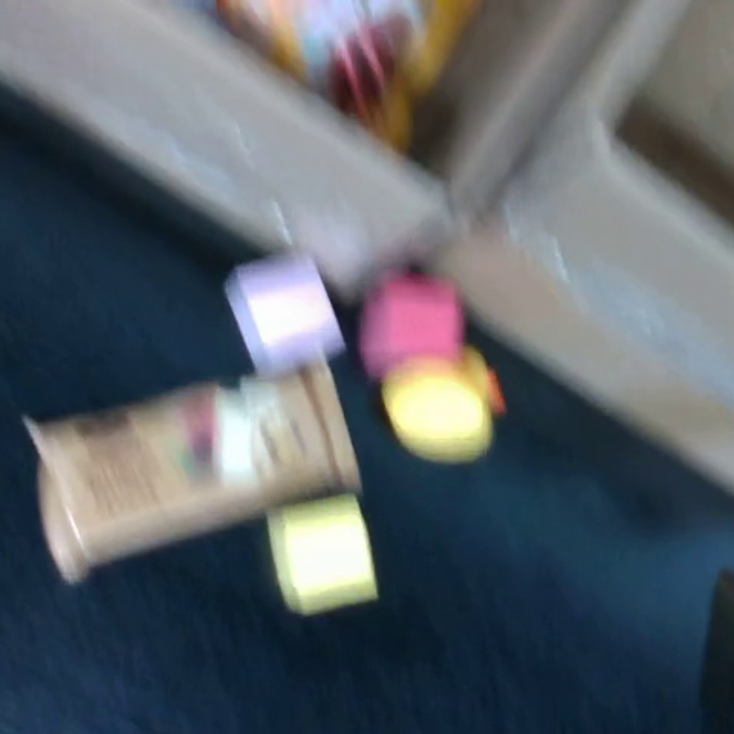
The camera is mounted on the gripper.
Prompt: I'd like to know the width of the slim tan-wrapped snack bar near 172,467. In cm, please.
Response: 6.4 centimetres

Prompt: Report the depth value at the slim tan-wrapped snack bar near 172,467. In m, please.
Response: 0.406 metres

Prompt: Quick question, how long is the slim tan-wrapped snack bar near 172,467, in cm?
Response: 13.6 centimetres

